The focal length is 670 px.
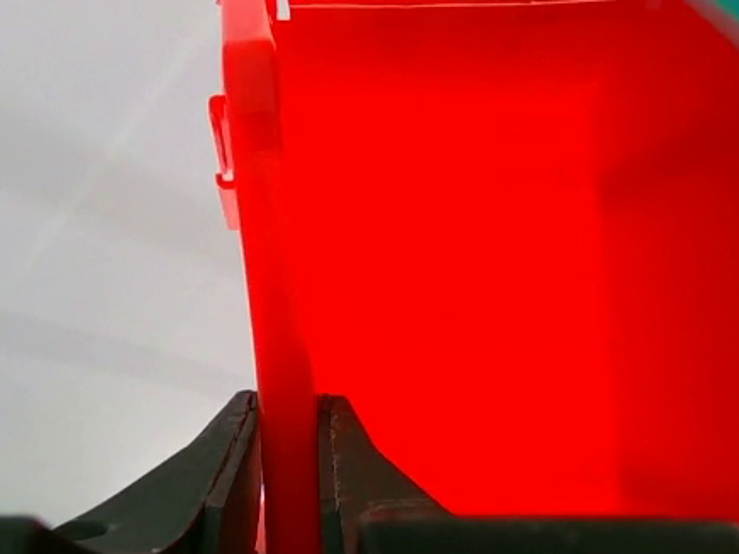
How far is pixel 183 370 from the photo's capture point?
750 mm

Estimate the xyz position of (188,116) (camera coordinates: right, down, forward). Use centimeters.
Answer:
(-14.5, -12.8, 53.3)

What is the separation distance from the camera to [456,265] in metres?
0.209

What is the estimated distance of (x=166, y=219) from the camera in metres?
0.596

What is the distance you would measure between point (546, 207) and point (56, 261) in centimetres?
49.3

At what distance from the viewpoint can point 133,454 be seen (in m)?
0.721

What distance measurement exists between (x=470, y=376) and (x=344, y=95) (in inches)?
3.68

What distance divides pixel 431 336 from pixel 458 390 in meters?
0.019

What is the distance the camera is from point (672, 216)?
0.195m

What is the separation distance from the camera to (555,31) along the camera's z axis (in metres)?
0.193

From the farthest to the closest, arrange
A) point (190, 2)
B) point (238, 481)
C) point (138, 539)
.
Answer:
1. point (190, 2)
2. point (238, 481)
3. point (138, 539)

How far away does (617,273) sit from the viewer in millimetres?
208

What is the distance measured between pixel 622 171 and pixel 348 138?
0.083 metres

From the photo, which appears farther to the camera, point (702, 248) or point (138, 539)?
point (702, 248)

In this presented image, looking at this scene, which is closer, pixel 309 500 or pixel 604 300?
pixel 309 500

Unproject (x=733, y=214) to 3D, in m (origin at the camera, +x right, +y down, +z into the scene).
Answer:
(0.094, -0.016, 0.180)

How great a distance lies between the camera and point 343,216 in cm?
20.7

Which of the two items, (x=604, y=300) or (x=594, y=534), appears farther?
(x=604, y=300)

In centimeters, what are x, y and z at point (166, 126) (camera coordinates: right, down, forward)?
(-16.2, -12.0, 53.1)

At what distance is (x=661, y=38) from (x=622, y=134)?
0.028 meters

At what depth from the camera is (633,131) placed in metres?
0.203

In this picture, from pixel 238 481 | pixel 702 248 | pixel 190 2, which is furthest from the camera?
pixel 190 2

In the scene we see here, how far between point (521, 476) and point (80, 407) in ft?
2.023
